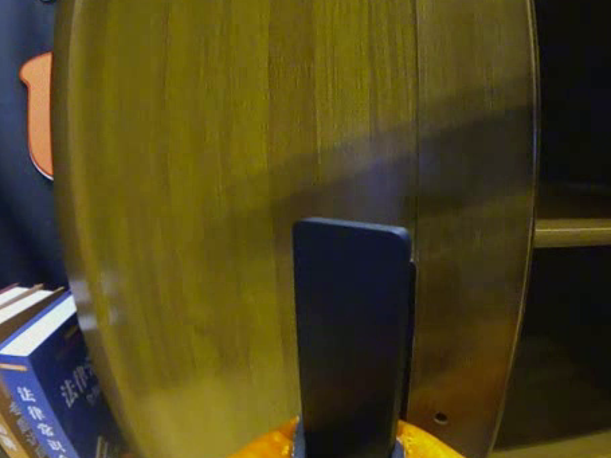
The flat black handle located at (353, 336) sits 4.1 in from the camera.
The estimated distance from pixel (69, 207) to the flat black handle located at (353, 336) is 7.9 in.
Looking at pixel (161, 258) and pixel (71, 435), what sits nearer the lens is pixel (161, 258).
The 3D distance between pixel (51, 266) and pixel (106, 120) comes to 24.9 in.
